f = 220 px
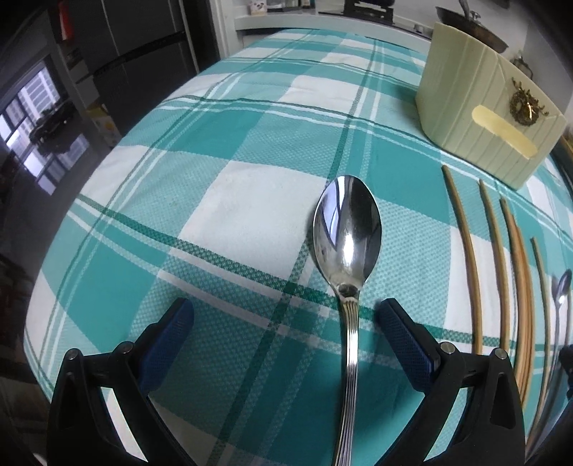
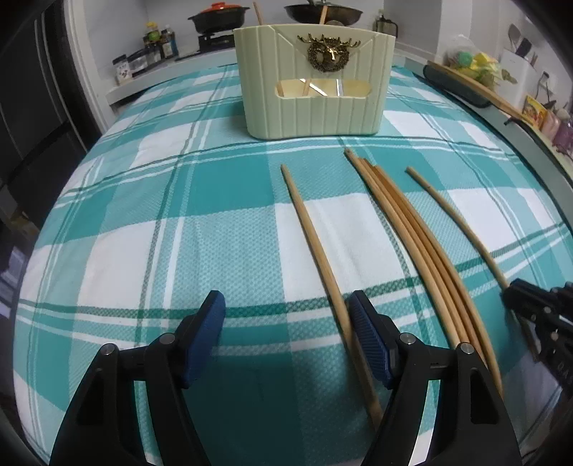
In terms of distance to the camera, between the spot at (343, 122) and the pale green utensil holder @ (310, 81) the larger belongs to the spot at (343, 122).
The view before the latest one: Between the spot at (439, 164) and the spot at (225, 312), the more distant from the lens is the spot at (439, 164).
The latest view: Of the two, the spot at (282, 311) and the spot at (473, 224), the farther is the spot at (473, 224).
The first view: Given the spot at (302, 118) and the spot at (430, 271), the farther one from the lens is the spot at (302, 118).
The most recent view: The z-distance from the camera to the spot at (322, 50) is 13.9 centimeters.
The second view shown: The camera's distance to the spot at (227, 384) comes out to 9.5 centimeters.
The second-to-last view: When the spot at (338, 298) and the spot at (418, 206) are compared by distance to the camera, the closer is the spot at (338, 298).
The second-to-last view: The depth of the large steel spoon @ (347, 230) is 11.6 centimeters.
